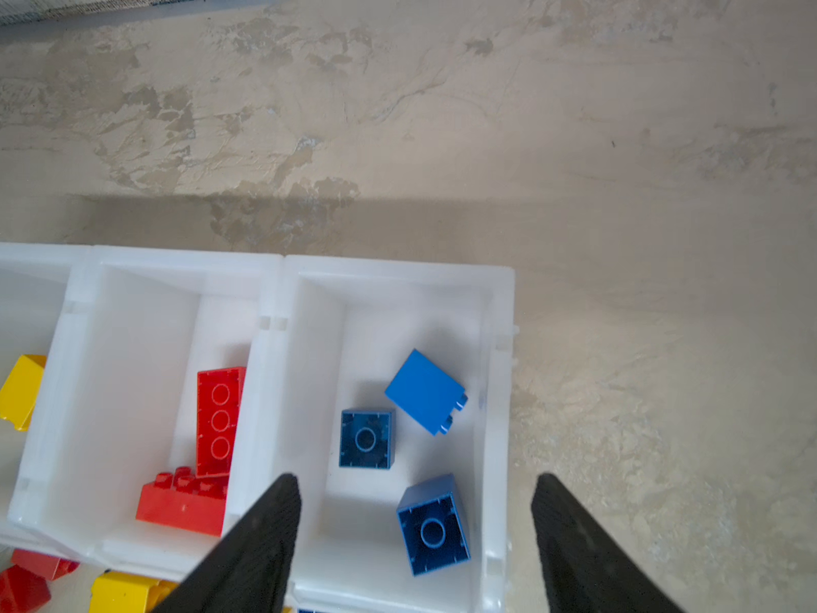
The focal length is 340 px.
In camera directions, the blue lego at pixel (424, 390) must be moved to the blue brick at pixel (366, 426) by 37 millimeters left, 25 millimeters down and 13 millimeters forward.
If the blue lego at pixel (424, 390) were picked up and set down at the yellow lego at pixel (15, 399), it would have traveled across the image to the left.
